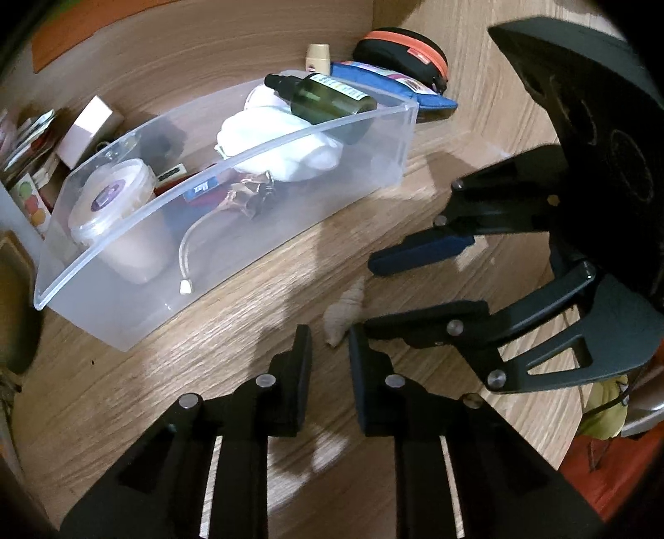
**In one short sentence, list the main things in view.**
There are black grippers, a small pale shell, a clear plastic bin holding a tub, a bottle and other items, and a black and orange zip case on a wooden surface.

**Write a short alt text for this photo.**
Robot grippers near items on a wooden surface

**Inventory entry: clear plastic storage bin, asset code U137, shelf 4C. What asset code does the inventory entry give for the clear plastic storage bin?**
Asset code U137

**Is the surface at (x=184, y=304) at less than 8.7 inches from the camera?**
Yes.

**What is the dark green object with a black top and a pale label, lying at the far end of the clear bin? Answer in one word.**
Bottle

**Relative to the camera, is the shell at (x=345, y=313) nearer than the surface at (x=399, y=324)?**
No.

